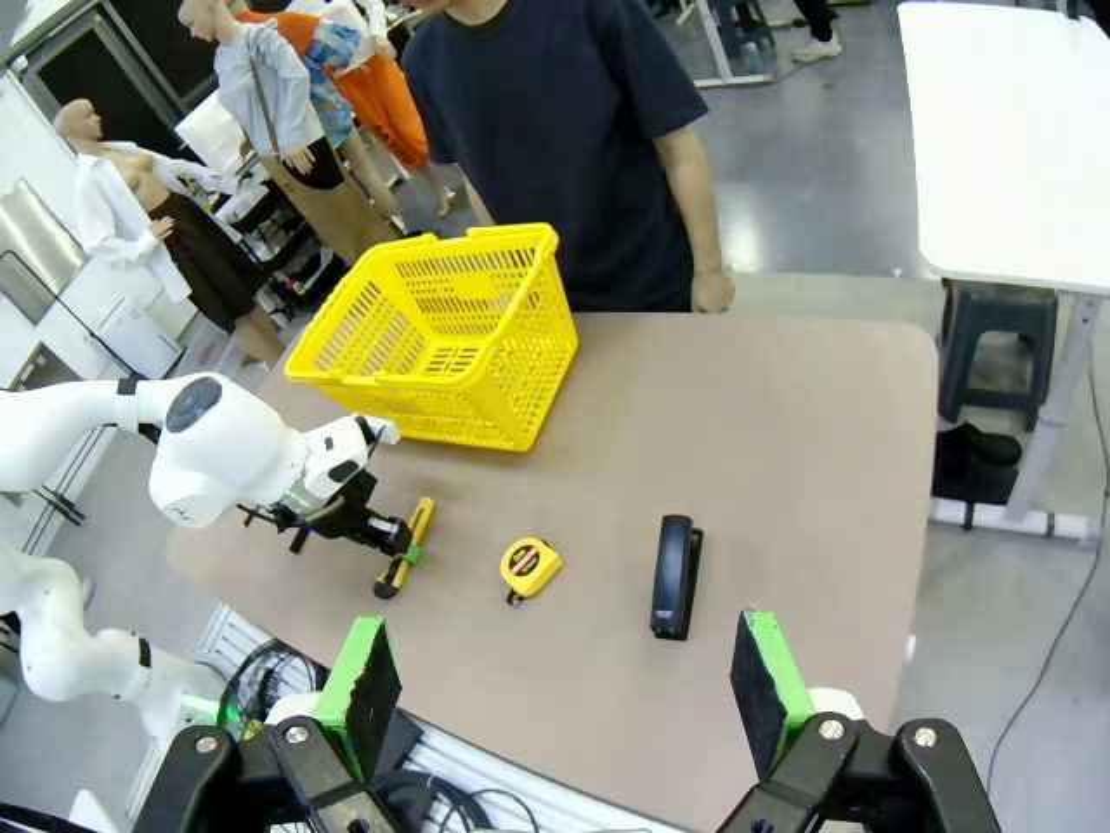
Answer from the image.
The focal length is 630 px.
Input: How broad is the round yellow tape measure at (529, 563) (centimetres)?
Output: Best guess: 5.9 centimetres.
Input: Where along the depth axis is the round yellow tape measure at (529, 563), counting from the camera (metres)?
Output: About 0.678 metres from the camera.
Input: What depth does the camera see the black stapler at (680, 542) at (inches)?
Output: I'd estimate 23.1 inches.
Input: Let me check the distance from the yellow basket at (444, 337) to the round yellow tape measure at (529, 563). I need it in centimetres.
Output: Around 46.3 centimetres.
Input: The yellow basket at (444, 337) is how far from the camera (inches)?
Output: Roughly 39.4 inches from the viewpoint.
